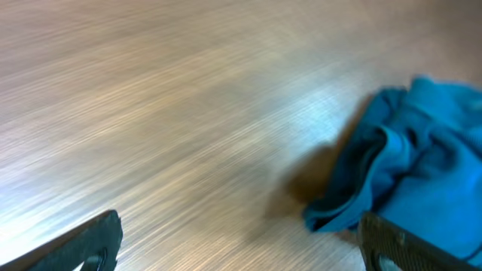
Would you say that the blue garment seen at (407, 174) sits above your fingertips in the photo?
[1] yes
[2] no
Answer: [1] yes
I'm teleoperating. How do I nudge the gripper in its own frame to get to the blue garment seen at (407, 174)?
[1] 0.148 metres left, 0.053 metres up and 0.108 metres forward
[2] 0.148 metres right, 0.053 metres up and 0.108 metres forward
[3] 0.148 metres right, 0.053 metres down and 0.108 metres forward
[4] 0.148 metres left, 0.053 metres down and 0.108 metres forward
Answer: [3] 0.148 metres right, 0.053 metres down and 0.108 metres forward
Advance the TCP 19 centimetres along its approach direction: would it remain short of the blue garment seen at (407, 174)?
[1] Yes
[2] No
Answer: [2] No
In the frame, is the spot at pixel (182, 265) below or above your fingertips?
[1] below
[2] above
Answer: [1] below
